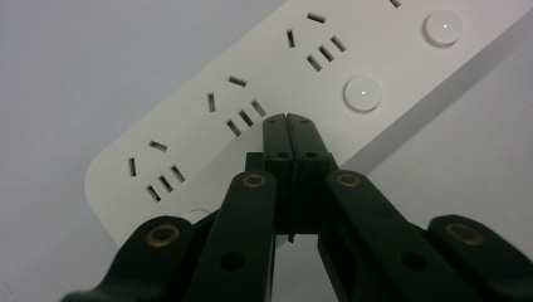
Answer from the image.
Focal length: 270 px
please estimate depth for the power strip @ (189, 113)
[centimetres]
~11.2 centimetres
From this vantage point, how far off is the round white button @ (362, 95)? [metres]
~0.107 metres
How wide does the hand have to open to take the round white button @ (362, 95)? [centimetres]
~1.5 centimetres
